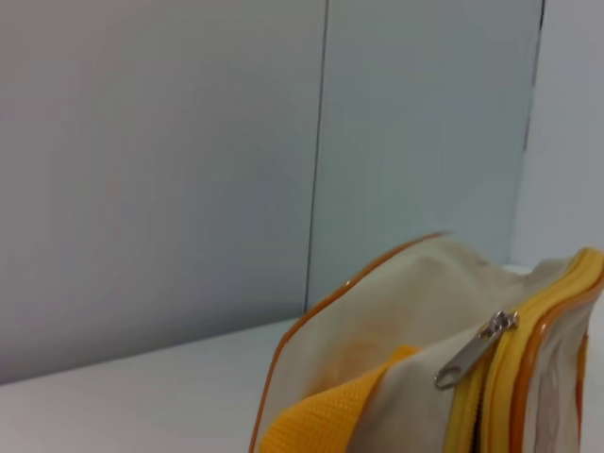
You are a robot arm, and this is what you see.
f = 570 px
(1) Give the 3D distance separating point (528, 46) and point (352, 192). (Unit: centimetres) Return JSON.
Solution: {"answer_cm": 37.8}
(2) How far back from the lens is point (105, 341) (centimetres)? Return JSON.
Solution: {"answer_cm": 55.7}
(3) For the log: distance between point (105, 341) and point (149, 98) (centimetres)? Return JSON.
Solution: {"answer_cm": 23.5}
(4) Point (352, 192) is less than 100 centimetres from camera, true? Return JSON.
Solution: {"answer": true}
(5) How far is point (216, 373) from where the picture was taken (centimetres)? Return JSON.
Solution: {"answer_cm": 53.2}
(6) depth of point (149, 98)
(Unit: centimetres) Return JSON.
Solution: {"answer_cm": 53.4}
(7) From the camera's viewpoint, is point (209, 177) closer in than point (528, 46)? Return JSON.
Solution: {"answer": true}
